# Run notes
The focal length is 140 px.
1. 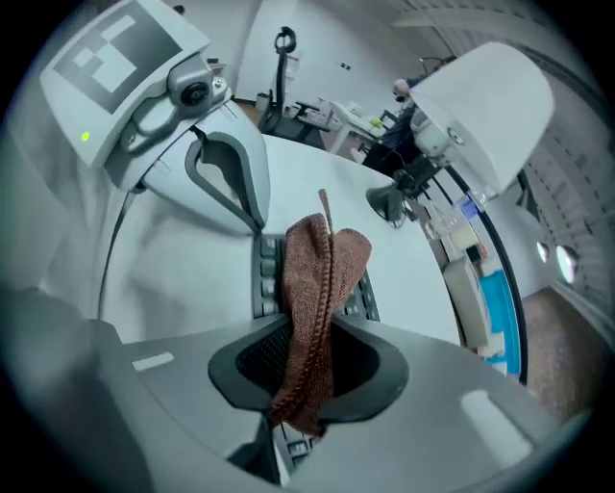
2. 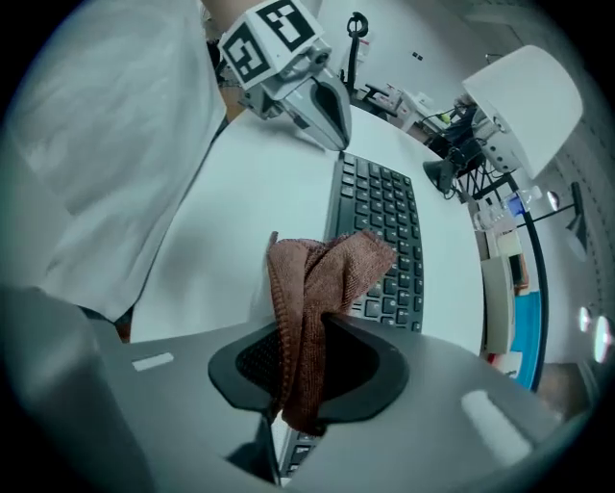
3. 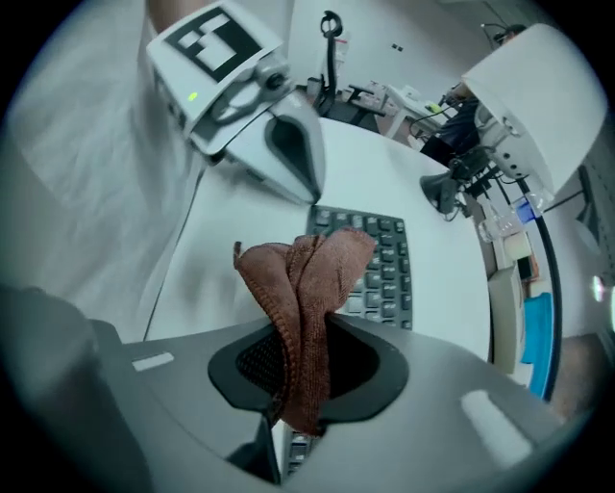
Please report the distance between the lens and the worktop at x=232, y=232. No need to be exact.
153 millimetres
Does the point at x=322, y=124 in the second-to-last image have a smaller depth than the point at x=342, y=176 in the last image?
yes
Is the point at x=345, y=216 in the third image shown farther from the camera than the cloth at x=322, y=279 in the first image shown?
yes
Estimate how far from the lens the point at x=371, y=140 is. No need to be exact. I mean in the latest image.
267 millimetres
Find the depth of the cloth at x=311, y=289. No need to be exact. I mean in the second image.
106 millimetres
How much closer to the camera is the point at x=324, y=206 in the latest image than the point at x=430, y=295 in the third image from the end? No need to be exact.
67 millimetres
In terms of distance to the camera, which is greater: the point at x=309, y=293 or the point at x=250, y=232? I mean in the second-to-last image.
the point at x=250, y=232
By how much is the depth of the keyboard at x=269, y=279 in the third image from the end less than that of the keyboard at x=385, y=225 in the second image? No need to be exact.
34 millimetres
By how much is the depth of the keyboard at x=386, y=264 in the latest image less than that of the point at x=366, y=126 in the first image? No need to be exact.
735 millimetres
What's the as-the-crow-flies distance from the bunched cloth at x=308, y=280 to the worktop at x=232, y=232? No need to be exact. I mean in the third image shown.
106 millimetres
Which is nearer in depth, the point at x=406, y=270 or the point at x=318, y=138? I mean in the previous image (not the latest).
the point at x=406, y=270
